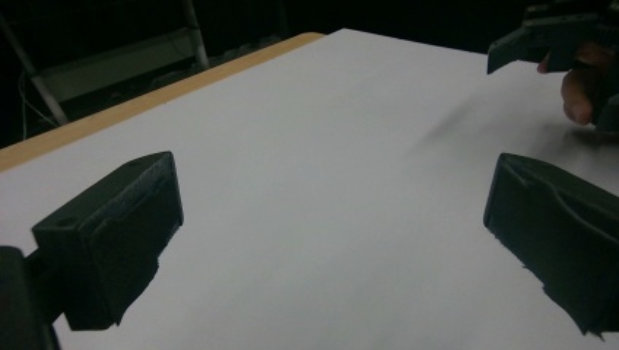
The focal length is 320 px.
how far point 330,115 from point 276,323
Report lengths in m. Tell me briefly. In the real scene, point 330,115 and point 276,323 are separated by 0.250 m, point to point.
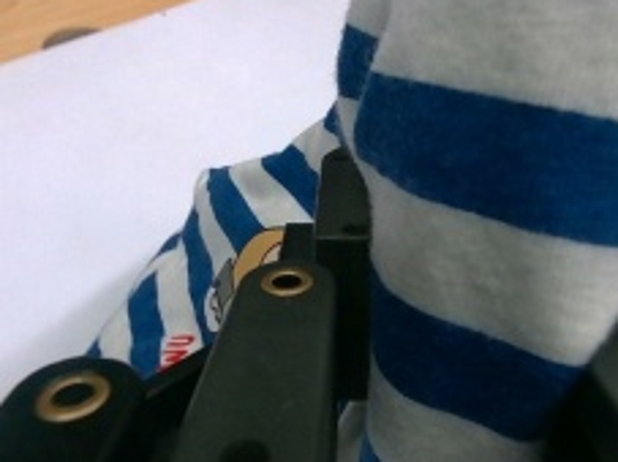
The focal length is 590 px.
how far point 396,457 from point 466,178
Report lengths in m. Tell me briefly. In the real scene, point 396,457 and point 466,178 are separated by 0.041 m, point to point.
